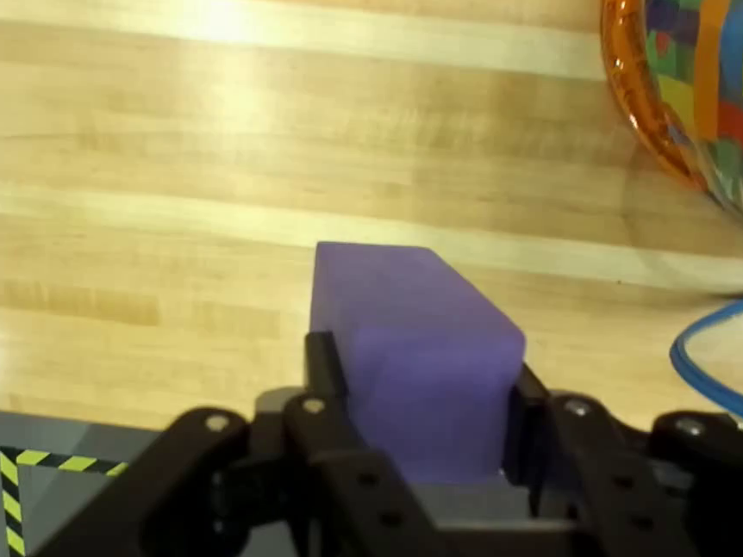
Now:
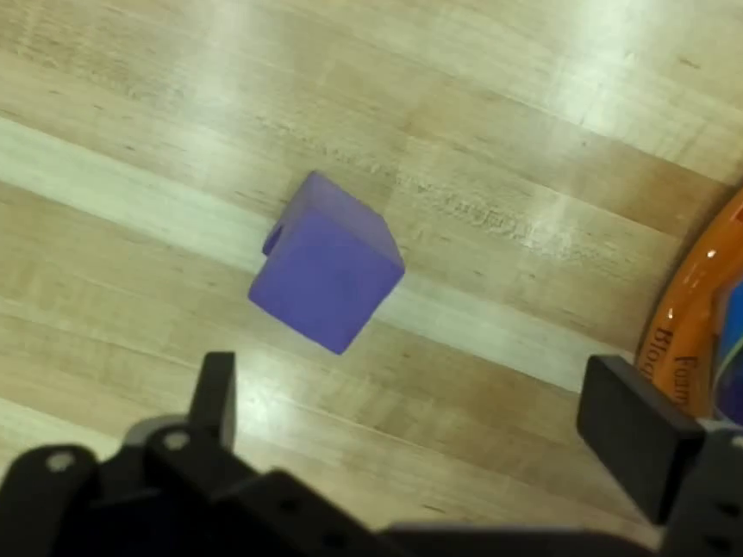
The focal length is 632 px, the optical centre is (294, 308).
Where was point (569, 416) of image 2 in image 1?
[564, 97]
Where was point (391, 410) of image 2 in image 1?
[438, 129]
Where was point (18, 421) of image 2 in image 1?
[187, 211]
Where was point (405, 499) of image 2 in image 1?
[464, 197]
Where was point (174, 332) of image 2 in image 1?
[277, 112]
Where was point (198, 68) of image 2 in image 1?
out of view
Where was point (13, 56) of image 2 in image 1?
out of view
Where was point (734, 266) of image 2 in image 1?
out of view
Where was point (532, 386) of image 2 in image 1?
[533, 80]
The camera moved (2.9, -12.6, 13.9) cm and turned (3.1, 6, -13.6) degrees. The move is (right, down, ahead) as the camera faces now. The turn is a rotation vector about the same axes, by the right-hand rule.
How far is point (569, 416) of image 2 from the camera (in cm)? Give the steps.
Same point in image 1: (564, 97)
Lens distortion: small
With the camera's turn undone = (564, 97) rotated by (-3.1, -6, 13.6) degrees = (522, 199)
Parallax in y = 199 - 416 = -217 px
Pixels from centre = 199 - 308 = -109 px
Depth = (focal length × move down - pixels from centre × move ahead) / parallax = (632 × (-12.6) - (-109) × 13.9) / (-217) = (-7963.2 - (-1515.1)) / (-217) = -6448.1 / (-217) = 29.7 cm
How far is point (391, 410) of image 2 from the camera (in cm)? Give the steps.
Same point in image 1: (438, 129)
Lens distortion: small
With the camera's turn undone = (438, 129) rotated by (-3.1, -6, 13.6) degrees = (402, 198)
Parallax in y = 198 - 410 = -212 px
Pixels from centre = 198 - 308 = -110 px
Depth = (focal length × move down - pixels from centre × move ahead) / parallax = (632 × (-12.6) - (-110) × 13.9) / (-212) = (-7963.2 - (-1529)) / (-212) = -6434.2 / (-212) = 30.3 cm
